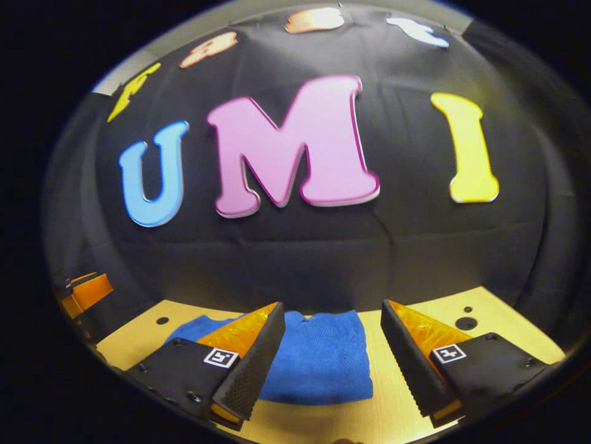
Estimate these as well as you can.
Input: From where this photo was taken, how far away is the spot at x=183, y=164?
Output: 425 mm
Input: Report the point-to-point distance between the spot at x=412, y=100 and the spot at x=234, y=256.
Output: 576 mm
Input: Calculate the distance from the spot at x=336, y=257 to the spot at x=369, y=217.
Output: 116 mm
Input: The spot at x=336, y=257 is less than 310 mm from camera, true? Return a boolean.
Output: false
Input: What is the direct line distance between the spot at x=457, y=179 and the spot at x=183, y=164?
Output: 643 mm
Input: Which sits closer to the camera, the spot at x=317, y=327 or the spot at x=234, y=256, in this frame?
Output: the spot at x=317, y=327
